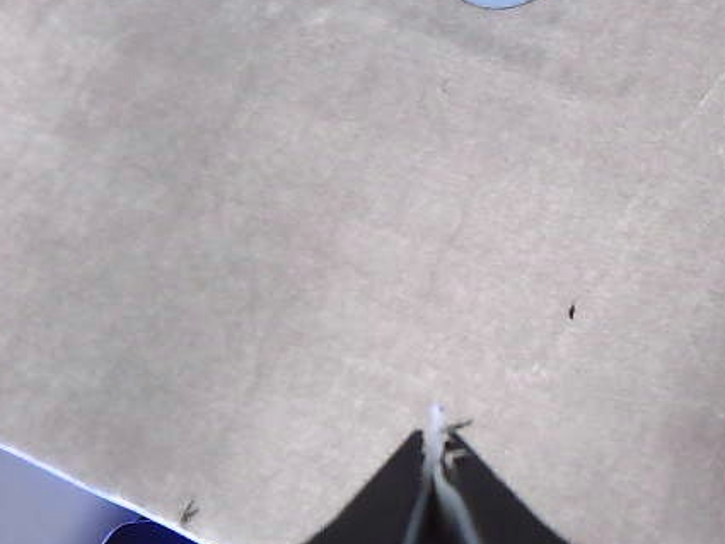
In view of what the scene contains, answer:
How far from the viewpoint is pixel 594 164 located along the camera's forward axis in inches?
11.98

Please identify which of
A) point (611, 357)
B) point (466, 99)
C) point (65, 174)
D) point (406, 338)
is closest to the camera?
point (611, 357)

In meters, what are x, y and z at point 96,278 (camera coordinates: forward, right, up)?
(0.338, -0.111, -0.003)

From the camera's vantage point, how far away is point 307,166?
33.3 centimetres

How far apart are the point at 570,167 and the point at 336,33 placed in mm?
123

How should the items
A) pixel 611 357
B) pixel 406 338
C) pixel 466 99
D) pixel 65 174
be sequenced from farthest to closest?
1. pixel 65 174
2. pixel 466 99
3. pixel 406 338
4. pixel 611 357

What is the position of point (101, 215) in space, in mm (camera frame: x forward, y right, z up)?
(347, -112, 24)

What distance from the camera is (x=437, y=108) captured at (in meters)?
0.328

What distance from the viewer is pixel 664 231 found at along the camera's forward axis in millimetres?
289

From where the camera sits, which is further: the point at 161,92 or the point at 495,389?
the point at 161,92

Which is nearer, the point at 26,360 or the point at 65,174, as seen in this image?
the point at 26,360

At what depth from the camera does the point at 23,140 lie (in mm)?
369

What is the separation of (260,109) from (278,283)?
8.2 cm

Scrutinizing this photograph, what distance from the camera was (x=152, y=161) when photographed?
0.351m

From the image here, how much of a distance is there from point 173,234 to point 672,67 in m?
0.220

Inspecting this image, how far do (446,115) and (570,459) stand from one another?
151mm

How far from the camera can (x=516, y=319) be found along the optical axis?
292 mm

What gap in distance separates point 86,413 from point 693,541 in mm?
236

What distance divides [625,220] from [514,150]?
0.054 m

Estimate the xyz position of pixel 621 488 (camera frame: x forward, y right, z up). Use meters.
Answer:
(0.263, 0.092, -0.077)

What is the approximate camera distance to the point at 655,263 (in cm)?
28.6

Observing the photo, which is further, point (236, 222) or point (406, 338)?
point (236, 222)

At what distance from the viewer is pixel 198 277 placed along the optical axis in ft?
1.075
